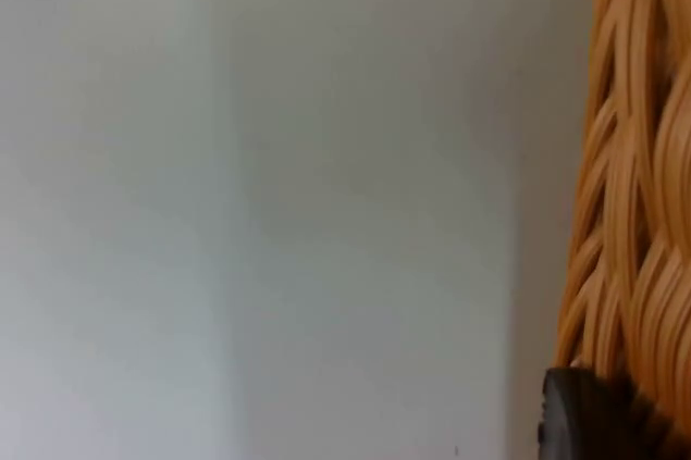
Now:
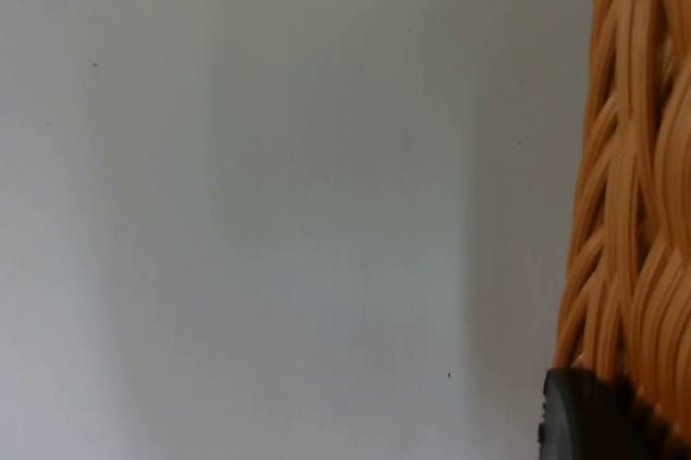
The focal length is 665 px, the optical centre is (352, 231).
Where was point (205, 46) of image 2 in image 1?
[68, 82]
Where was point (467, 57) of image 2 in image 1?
[443, 50]
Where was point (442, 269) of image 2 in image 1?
[434, 324]
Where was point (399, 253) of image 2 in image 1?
[373, 312]
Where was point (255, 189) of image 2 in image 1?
[165, 255]
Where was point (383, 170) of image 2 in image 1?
[339, 211]
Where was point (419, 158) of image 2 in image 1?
[387, 190]
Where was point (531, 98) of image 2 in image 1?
[541, 93]
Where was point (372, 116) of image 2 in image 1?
[315, 145]
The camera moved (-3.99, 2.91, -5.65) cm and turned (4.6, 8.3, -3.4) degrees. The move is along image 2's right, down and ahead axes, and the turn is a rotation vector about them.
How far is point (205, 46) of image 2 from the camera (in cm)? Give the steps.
In image 1: (68, 82)
Lens distortion: small
Corrected for the turn = (68, 82) rotated by (-4.6, -8.3, 3.4) degrees = (-40, 108)
Disparity in x = -40 − 205 = -245 px
Pixels from centre = -40 − 352 = -392 px
Depth = (focal length × move right − pixels from centre × move ahead) ÷ disparity = (665 × (-3.99) − (-392) × (-5.65)) ÷ (-245) = (-2653.35 − 2214.8) ÷ (-245) = -4868.15 ÷ (-245) = 19.9 cm
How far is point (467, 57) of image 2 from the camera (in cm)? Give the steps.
In image 1: (443, 50)
Lens distortion: small
Corrected for the turn = (443, 50) rotated by (-4.6, -8.3, 3.4) degrees = (354, 111)
Disparity in x = 354 − 467 = -113 px
Pixels from centre = 354 − 352 = 2 px
Depth = (focal length × move right − pixels from centre × move ahead) ÷ disparity = (665 × (-3.99) − 2 × (-5.65)) ÷ (-113) = (-2653.35 − (-11.3)) ÷ (-113) = -2642.05 ÷ (-113) = 23.4 cm
